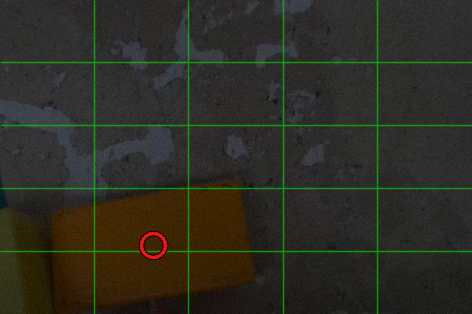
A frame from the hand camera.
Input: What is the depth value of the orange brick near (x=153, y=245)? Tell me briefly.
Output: I'd say 4.9 in.
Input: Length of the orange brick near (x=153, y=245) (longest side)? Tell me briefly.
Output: I make the orange brick near (x=153, y=245) about 2.2 in.
